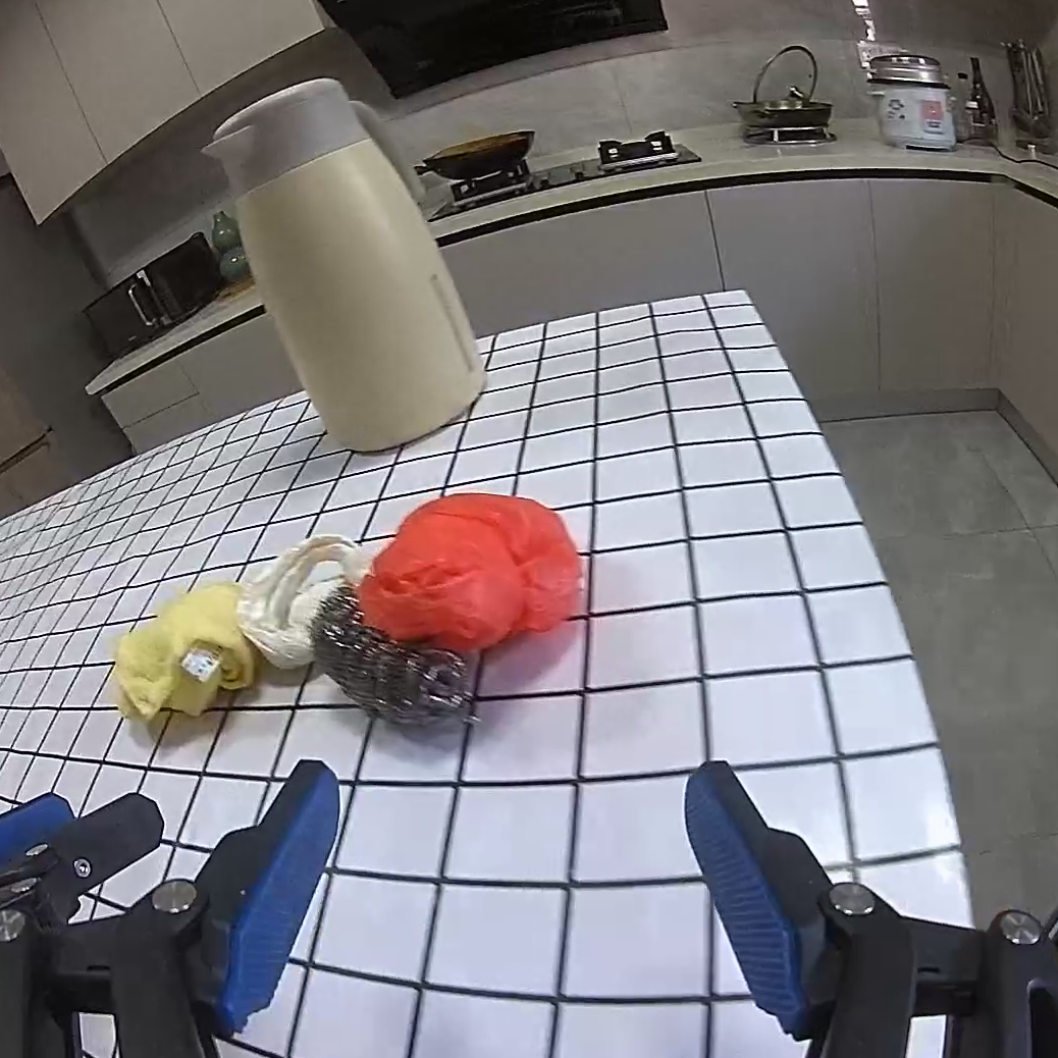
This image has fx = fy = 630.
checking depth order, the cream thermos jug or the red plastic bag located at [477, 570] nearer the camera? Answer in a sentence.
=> The closer one is the red plastic bag.
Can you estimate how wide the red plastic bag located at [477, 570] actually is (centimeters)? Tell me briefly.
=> About 8.3 cm.
